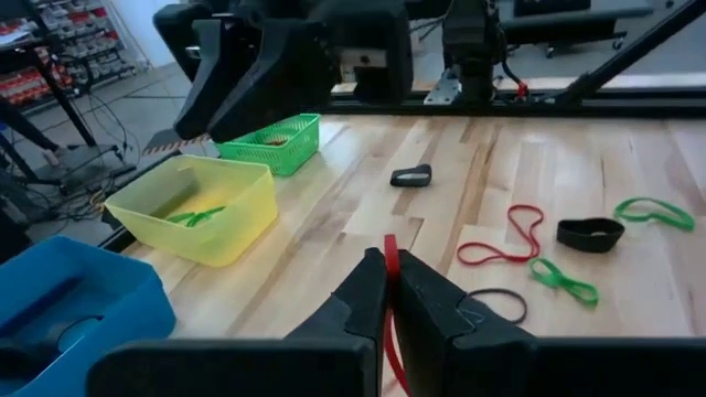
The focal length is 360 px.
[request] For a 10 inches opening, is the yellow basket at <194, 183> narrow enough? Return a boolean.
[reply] True
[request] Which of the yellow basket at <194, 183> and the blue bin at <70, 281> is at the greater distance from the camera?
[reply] yellow basket
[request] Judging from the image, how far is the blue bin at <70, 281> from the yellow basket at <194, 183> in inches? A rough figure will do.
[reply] 8
